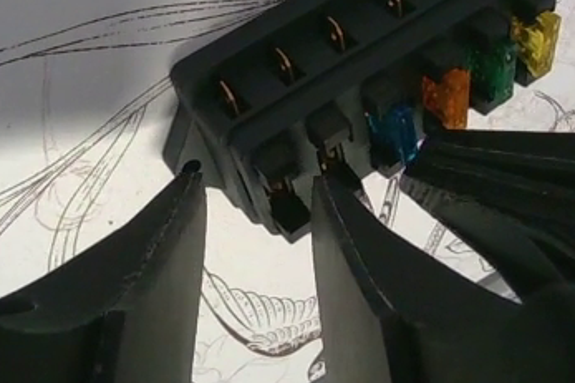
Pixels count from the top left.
From the hand's current position, the yellow fuse near (537, 38) is to the right.
The axial distance from the jaws to the yellow fuse near (537, 38) is 36 mm.
